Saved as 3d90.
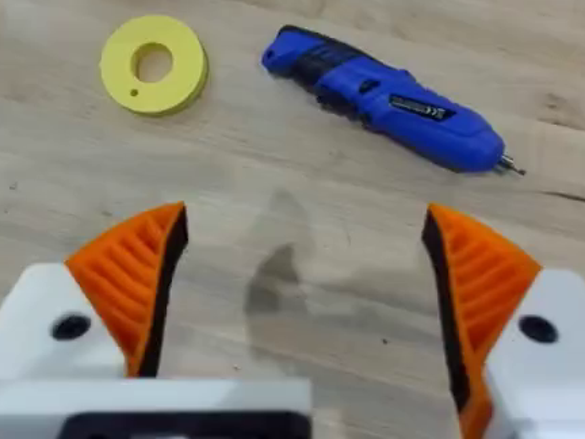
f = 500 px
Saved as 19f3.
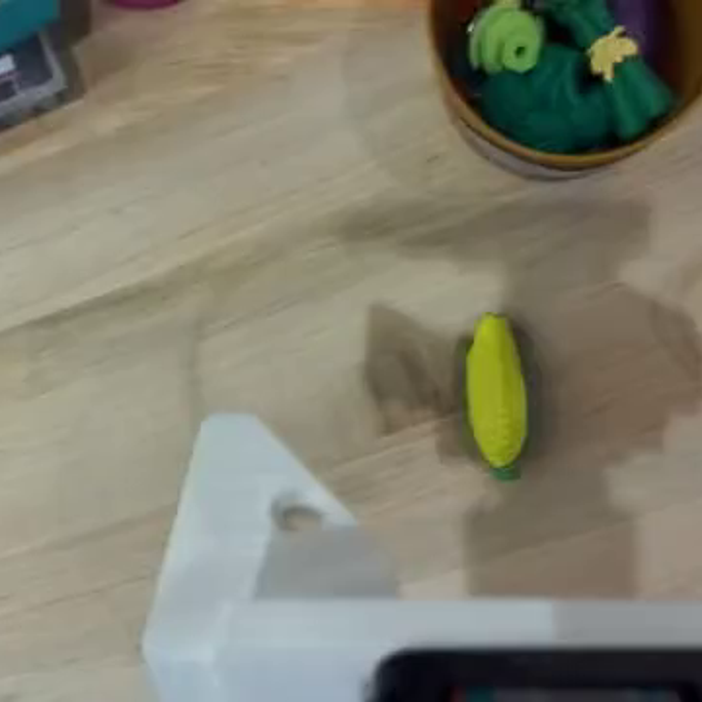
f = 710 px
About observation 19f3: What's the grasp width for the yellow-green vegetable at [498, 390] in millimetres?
33 mm
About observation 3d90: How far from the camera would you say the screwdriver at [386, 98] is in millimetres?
387 mm
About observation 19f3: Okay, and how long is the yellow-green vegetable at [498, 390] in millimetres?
96 mm
